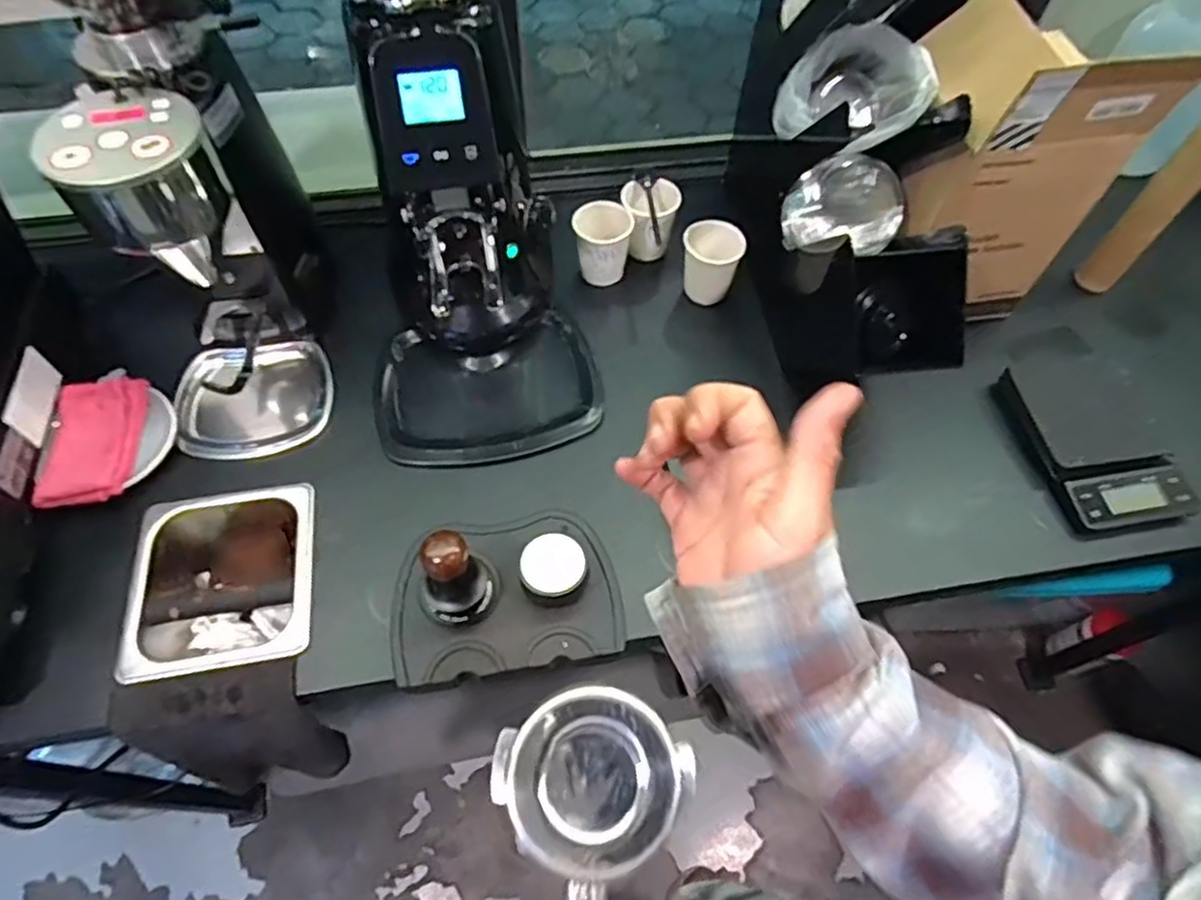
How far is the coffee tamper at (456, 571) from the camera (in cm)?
59.5
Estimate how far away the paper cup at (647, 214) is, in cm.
84.9
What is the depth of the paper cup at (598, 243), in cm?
83.0
